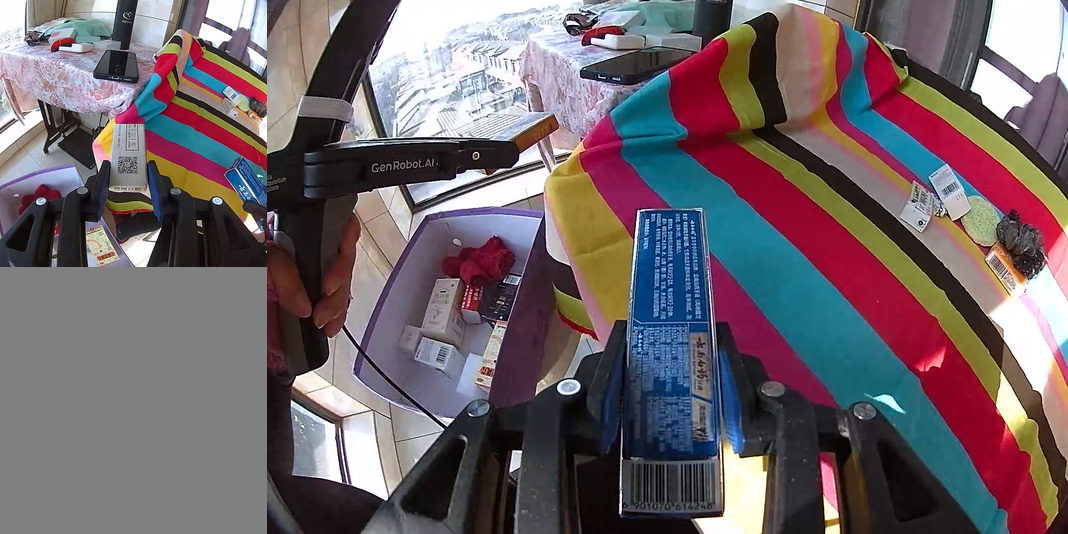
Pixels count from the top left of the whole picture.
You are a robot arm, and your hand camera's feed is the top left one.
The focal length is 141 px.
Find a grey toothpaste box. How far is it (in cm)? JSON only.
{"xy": [128, 153], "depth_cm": 12.0}
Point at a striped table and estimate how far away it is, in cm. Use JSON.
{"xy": [210, 134], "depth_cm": 26.6}
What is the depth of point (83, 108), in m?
0.283
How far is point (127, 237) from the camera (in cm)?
51.3
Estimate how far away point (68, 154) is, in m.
0.894
